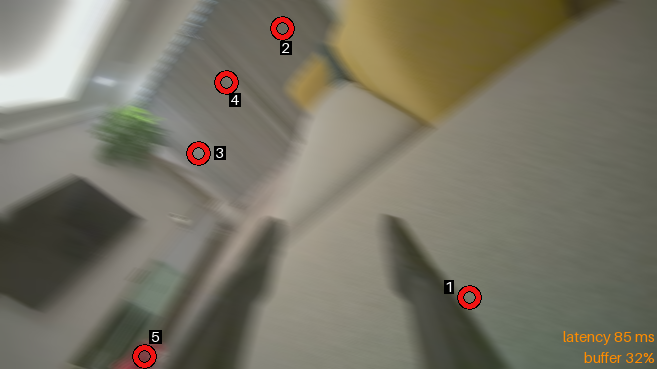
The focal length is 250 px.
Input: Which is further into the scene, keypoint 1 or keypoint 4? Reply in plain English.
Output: It's keypoint 4.
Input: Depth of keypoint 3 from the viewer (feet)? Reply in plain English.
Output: Keypoint 3 sits about 13.1 ft away.
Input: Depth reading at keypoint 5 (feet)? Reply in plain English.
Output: Close to 1.7 ft.
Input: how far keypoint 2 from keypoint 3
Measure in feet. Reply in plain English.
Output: roughly 7.3 ft
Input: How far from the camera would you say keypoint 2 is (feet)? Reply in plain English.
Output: Maybe 10.5 ft.
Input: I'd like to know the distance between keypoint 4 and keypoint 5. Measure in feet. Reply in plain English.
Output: About 12.3 ft, straight-line.
